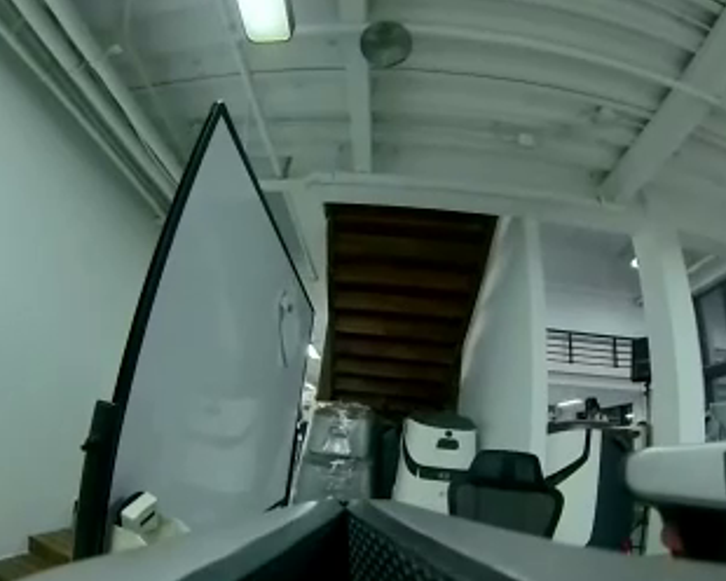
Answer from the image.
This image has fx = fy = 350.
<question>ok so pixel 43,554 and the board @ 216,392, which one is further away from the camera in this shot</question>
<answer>Pixel 43,554.</answer>
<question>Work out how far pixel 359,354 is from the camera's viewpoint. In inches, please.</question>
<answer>About 126.4 in.</answer>
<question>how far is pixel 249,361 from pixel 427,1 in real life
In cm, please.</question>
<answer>About 160.3 cm.</answer>
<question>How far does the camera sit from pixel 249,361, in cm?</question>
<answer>About 87.3 cm.</answer>
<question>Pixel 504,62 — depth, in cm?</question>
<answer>About 152.1 cm.</answer>
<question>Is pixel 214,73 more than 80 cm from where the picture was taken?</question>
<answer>Yes.</answer>
